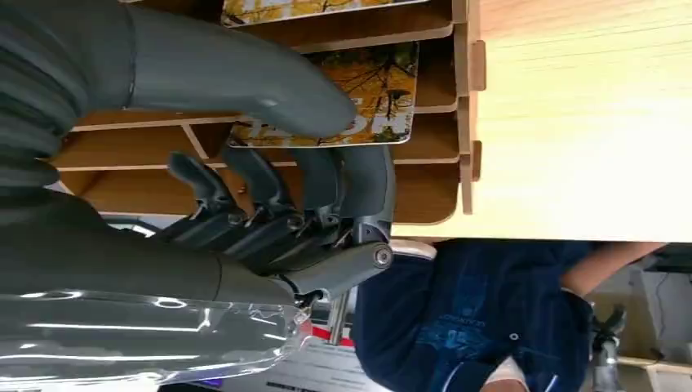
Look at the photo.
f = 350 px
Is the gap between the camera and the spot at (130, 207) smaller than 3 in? no
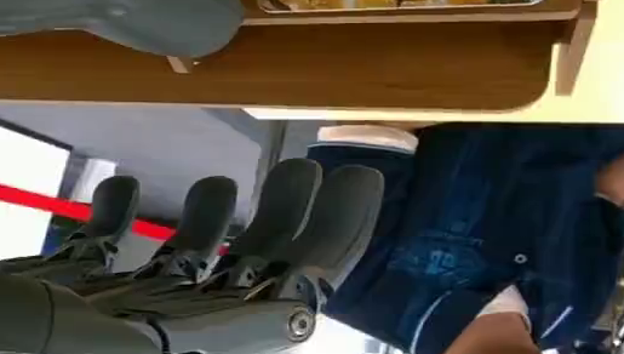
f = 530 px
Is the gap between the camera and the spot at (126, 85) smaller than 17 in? yes
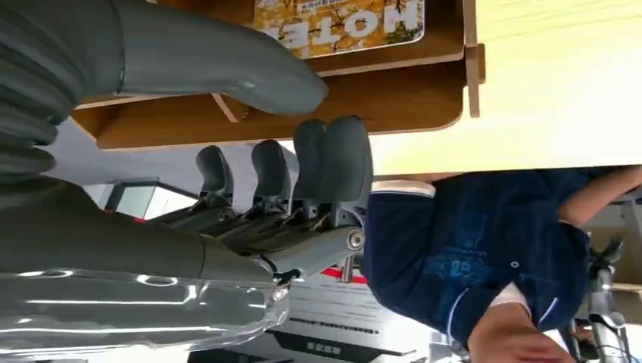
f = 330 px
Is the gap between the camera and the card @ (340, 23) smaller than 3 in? no
